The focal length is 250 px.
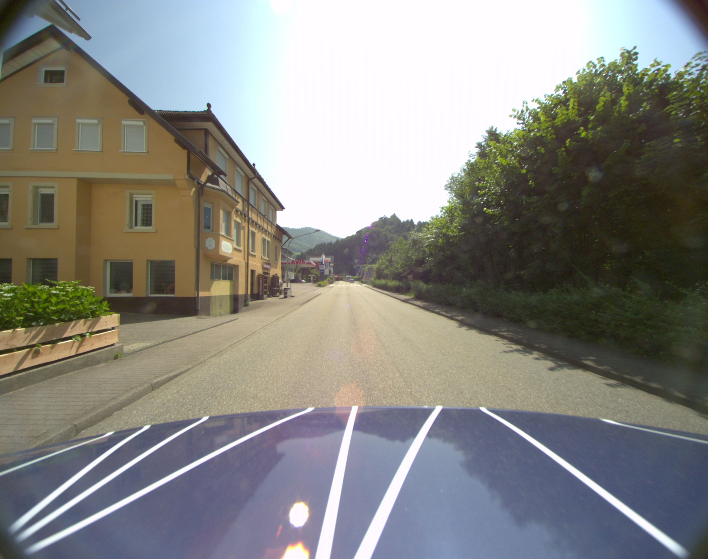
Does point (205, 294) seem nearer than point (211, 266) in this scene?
Yes

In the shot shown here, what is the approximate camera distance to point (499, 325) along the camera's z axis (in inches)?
349

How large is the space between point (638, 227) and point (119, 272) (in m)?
17.6

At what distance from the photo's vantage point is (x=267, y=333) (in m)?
8.19

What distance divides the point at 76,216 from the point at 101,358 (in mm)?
9421

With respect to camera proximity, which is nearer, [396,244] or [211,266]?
[211,266]

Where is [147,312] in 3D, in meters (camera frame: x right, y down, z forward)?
(-8.79, 1.26, 10.49)

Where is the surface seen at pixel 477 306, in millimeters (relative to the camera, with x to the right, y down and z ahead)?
(5557, 1095, 11307)

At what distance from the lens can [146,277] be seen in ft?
34.8

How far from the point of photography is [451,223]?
1701 centimetres

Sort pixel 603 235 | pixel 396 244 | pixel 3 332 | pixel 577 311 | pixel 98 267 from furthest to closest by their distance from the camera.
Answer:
pixel 396 244 > pixel 98 267 > pixel 603 235 > pixel 577 311 > pixel 3 332

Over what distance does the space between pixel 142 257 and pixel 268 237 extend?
10963 millimetres

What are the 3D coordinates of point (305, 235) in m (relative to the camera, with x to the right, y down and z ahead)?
(-5.90, -5.55, 29.35)

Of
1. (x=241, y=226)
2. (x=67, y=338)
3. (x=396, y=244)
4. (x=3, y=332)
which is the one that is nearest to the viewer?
(x=3, y=332)

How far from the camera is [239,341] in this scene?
696cm

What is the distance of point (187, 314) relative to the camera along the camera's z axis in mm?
10546

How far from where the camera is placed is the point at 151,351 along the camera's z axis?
19.1 feet

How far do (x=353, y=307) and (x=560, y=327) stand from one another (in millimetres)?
10092

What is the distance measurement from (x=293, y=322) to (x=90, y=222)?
9491 mm

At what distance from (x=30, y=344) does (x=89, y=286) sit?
377 inches

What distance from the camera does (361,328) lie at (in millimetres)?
8467

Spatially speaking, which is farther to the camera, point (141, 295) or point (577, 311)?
point (141, 295)

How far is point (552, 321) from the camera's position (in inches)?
270
